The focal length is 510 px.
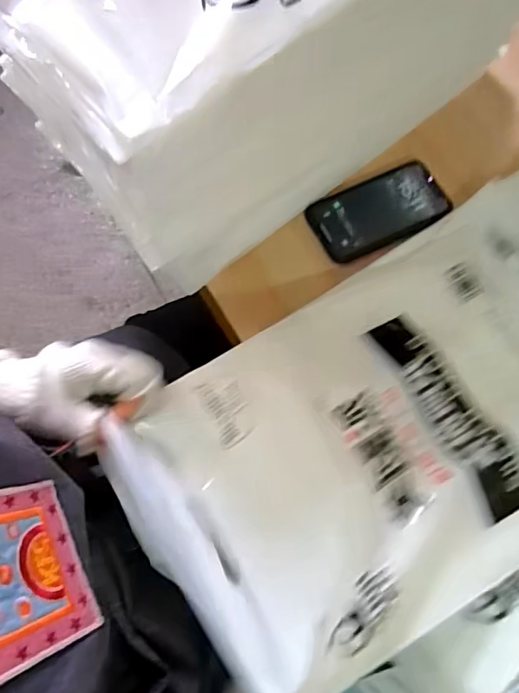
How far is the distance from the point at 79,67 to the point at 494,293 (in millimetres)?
419

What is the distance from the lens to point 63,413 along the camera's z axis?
36.0 cm

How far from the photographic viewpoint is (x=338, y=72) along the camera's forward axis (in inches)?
14.98

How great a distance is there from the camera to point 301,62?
0.334 metres

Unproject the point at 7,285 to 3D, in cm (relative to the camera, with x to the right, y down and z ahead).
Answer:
(-69.2, -16.7, 139.6)

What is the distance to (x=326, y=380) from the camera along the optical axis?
44.1cm

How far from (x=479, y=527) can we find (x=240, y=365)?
24.1 cm

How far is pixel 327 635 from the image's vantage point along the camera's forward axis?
13.60 inches

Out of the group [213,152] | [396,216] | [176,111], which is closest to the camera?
[176,111]

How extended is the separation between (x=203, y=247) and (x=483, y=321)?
0.281 metres

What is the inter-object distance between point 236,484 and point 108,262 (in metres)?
1.183

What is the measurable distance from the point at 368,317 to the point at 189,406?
201 millimetres

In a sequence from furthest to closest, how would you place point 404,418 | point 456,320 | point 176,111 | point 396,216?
point 396,216 > point 456,320 > point 404,418 > point 176,111

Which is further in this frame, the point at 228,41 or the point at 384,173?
the point at 384,173

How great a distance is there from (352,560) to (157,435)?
0.561 feet

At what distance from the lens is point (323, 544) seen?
14.67 inches

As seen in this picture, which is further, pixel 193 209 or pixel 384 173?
pixel 384 173

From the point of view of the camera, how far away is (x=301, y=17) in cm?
31.4

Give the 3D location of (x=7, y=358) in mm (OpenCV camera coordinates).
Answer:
(-192, 9, 387)

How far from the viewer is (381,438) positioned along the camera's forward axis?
422 mm

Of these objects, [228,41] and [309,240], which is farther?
[309,240]

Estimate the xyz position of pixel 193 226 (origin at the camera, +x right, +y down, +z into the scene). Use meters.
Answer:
(-0.056, -0.102, 0.438)

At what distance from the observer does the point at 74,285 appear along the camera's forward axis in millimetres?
1385
